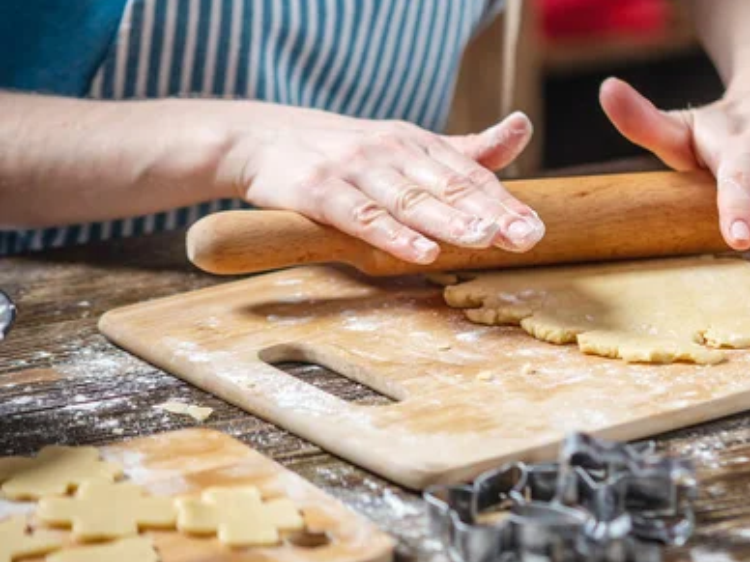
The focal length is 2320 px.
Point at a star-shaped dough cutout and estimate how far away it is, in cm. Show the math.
Position in the image: (109, 510)
Edge pixels: (37, 510), (176, 510)
Span in pixels = 176 - 37 = 139 px
Real span ≈ 6.2 cm
Depth = focal length · real span / span in pixels = 2320 · 6.2 / 139 = 103.5 cm
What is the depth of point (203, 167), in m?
1.31
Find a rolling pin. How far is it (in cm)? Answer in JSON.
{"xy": [557, 207], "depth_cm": 132.9}
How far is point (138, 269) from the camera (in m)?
1.40
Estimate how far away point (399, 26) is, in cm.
157.5
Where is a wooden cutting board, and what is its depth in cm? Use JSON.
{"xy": [534, 379], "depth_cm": 118.1}
